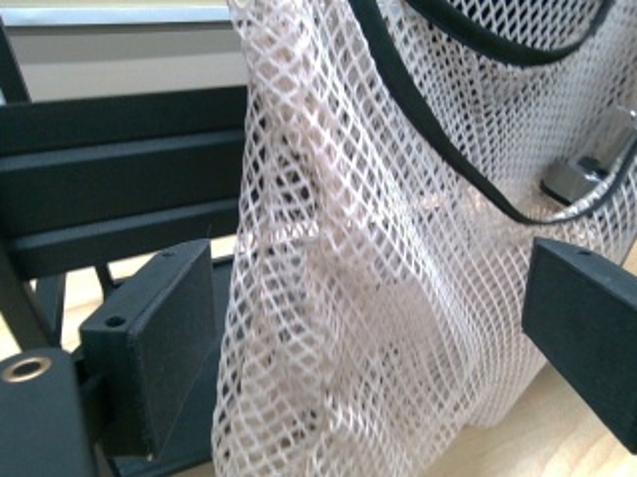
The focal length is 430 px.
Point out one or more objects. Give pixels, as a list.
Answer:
- black handle (421, 110)

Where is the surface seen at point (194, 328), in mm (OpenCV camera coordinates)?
(-25, 18, 87)

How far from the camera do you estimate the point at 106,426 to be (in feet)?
0.219

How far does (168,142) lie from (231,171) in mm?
28

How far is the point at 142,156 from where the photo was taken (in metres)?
0.161

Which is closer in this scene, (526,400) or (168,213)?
(168,213)

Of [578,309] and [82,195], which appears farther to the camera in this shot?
[82,195]

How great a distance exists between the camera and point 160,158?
164mm

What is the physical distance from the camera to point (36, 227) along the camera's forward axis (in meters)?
0.158

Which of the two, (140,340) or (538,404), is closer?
(140,340)

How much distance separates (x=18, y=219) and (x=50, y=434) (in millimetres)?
132

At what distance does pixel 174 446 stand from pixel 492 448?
0.207 meters

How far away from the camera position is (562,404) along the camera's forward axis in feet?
1.028

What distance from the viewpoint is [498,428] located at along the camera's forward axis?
11.72 inches

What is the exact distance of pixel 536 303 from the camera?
9.5cm

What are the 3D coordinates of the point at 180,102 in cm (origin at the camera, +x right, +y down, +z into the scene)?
(-5.1, -5.0, 15.9)

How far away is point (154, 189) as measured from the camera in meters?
0.170
